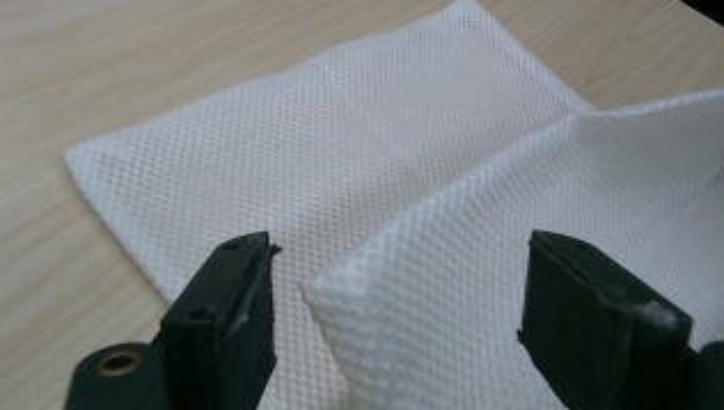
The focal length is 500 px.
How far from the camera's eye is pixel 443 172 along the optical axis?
0.27 meters

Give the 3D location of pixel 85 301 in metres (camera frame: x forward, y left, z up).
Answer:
(0.188, 0.106, -0.037)

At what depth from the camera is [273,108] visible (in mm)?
268

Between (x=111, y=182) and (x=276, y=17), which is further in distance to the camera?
(x=276, y=17)

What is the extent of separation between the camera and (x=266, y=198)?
0.23 m

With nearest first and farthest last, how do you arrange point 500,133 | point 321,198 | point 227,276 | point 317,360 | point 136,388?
point 136,388 < point 227,276 < point 317,360 < point 321,198 < point 500,133

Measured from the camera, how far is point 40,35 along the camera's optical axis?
26.1 centimetres

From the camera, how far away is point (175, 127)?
24.5 cm

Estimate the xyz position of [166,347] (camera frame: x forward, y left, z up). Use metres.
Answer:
(0.068, 0.027, -0.020)

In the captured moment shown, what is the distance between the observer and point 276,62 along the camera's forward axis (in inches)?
11.56

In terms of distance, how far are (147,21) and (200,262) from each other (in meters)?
0.16

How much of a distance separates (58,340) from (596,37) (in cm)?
42.3

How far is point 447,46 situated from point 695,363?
30.9cm

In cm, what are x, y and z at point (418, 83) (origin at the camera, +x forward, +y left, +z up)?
(31.5, -3.5, 7.5)

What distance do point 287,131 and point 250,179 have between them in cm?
3.9

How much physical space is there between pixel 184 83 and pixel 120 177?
7.0 centimetres

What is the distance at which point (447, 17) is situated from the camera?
368 mm

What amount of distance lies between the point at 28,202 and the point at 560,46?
0.36 metres

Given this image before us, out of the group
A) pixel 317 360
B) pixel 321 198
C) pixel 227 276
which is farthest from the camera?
pixel 321 198

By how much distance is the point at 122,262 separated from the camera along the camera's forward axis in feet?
0.66

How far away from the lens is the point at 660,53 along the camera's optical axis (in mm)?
421

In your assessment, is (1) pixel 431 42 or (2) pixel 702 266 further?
(1) pixel 431 42

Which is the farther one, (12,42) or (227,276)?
(12,42)
